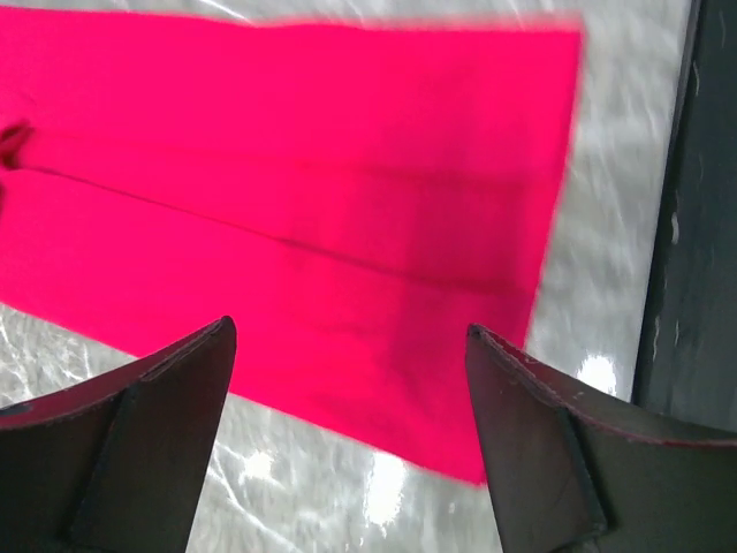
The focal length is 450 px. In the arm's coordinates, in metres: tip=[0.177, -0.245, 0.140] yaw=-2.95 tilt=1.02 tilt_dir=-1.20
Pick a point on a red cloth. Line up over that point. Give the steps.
Red cloth: at (336, 187)
Going straight down, the gripper lands at: (417, 333)
Gap right in the picture ≈ -0.050 m
Gap up in the picture ≈ 0.091 m
Picture right, in the arm's axes = (cos(yaw), sin(yaw)) = (cos(-2.95), sin(-2.95)) = (-0.982, -0.190)
Picture up, in the arm's axes = (-sin(yaw), cos(yaw)) = (0.190, -0.982)
Move = gap right × picture right + gap up × picture up = -0.050 × (-0.982, -0.190) + 0.091 × (0.190, -0.982) = (0.066, -0.080) m
Target = tip + move = (0.177, -0.245) + (0.066, -0.080) = (0.243, -0.325) m
Length of the move = √(0.066² + (-0.080)²) = 0.104 m
Lined up to begin with (within 0.02 m)? 0.104 ≥ 0.02, so no
